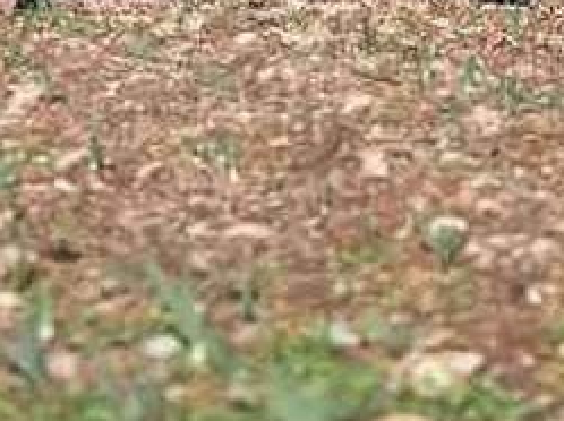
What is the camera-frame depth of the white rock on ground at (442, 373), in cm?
918.0
